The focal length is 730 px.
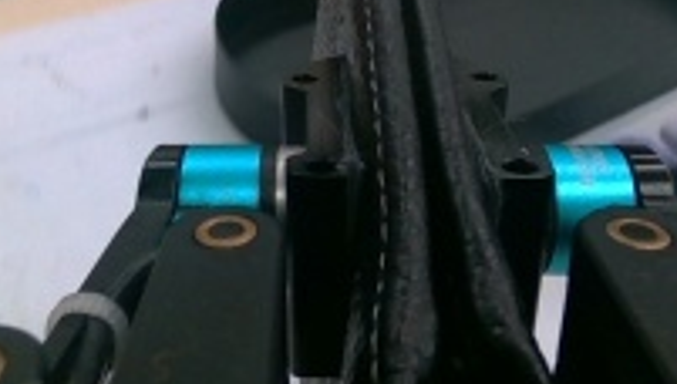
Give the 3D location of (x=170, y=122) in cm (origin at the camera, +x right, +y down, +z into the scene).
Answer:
(-7.0, -2.9, 30.3)

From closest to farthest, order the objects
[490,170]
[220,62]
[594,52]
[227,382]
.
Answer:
[227,382] < [490,170] < [220,62] < [594,52]

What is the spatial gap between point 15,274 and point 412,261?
0.198 meters

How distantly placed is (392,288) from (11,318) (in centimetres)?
18.6

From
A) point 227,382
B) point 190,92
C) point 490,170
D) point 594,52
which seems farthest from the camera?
point 594,52

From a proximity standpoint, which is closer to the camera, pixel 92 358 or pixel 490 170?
pixel 92 358

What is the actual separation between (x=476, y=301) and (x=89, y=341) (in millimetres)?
37

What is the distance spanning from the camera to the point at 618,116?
12.96 inches

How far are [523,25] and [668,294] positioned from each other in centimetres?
34.4

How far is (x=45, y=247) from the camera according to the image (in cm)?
25.0

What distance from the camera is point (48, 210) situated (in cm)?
26.2

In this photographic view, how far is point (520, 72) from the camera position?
0.354 metres

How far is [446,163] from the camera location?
3.41 inches

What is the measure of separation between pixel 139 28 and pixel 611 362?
1.070ft

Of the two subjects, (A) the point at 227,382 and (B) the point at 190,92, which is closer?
(A) the point at 227,382

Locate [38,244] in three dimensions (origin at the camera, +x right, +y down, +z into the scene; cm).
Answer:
(-10.2, 1.7, 25.0)

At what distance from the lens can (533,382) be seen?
2.73 inches

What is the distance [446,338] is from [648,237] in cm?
2.4

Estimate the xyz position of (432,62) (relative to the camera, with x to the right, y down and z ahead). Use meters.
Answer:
(0.013, -0.018, 0.099)

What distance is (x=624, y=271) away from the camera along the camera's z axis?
7.1 centimetres

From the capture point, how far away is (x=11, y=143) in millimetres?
285

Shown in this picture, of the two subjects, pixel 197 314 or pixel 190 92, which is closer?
pixel 197 314

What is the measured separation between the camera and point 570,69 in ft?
1.179
